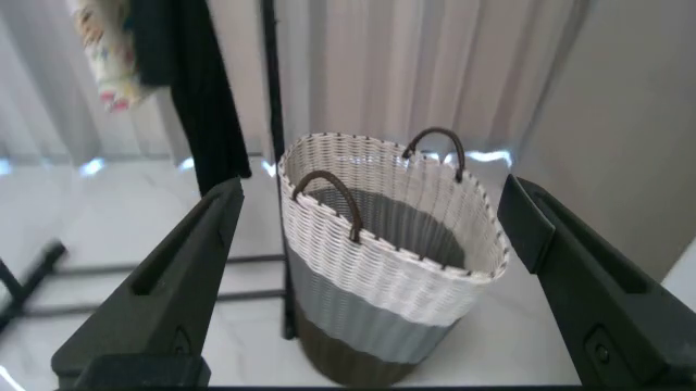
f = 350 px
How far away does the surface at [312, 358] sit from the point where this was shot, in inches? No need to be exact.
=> 31
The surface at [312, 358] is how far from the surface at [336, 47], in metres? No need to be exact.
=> 1.14
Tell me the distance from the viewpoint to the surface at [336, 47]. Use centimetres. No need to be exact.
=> 140
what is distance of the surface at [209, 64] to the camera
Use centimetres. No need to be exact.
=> 60
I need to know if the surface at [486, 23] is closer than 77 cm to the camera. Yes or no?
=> No
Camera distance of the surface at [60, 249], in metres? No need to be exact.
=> 1.08
